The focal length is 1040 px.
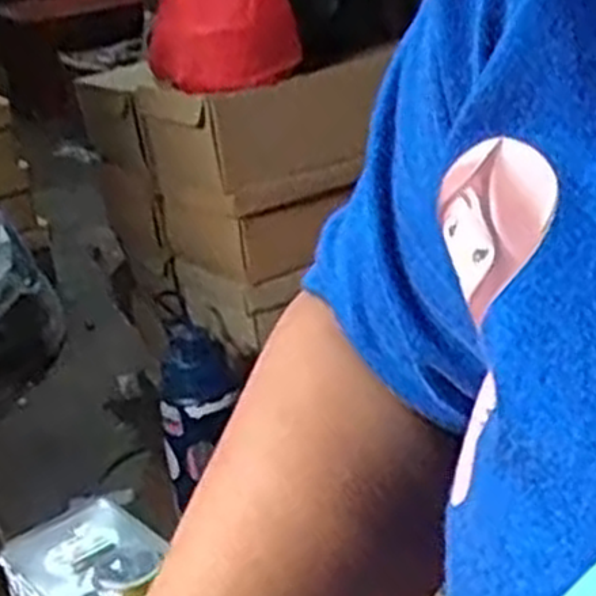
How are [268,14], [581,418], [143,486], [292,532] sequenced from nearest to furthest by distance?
[581,418] < [292,532] < [268,14] < [143,486]

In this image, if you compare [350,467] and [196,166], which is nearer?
[350,467]

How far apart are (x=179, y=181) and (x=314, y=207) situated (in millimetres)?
153

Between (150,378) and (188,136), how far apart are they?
1.708 feet

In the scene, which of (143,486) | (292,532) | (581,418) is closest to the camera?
(581,418)

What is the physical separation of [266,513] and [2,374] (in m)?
1.483

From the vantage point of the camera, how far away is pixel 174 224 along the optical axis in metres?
1.179

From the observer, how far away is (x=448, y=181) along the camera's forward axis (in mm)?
223

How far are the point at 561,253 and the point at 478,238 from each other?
0.068 feet

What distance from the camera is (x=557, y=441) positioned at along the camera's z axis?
17.1 cm

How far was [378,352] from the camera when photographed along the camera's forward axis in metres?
0.324

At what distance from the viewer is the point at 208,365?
42.70 inches

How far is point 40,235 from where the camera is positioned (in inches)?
79.59

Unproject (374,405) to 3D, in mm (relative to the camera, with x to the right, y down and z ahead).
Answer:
(24, 34, 325)

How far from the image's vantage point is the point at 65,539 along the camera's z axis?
0.895m

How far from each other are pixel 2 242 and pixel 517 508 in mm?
1527

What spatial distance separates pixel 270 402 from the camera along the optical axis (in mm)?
326

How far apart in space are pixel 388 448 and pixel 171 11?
0.880 m

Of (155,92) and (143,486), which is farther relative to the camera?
(143,486)

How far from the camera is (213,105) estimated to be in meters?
1.075

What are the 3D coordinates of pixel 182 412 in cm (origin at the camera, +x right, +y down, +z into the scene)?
(-11.8, 11.7, 107.2)

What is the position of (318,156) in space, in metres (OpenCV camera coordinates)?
(0.023, -0.159, 1.182)

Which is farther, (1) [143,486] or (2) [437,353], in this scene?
(1) [143,486]
